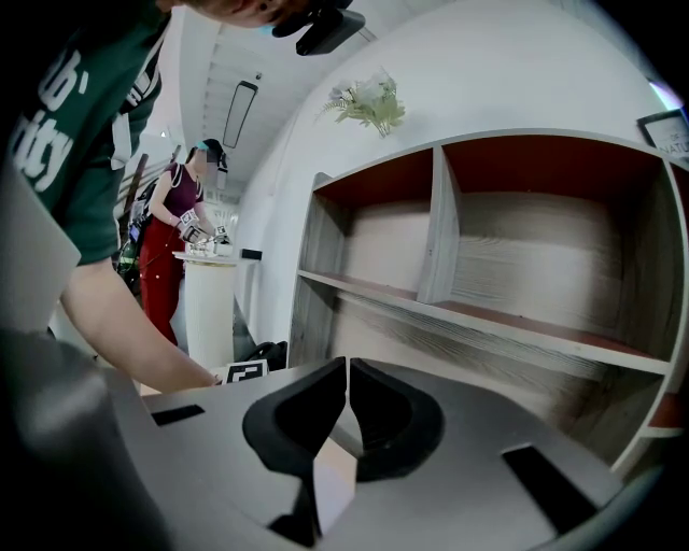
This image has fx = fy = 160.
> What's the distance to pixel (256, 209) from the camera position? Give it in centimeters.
That's 167.8cm.
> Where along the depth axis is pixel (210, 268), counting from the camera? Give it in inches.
Close to 29.0in.
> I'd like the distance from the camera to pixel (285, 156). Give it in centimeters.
It's roughly 116.8cm from the lens.
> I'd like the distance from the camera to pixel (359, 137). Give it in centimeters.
Estimated at 49.3cm.
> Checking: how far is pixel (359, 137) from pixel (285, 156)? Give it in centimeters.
I'd say 102.7cm.
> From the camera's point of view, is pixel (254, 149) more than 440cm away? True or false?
false
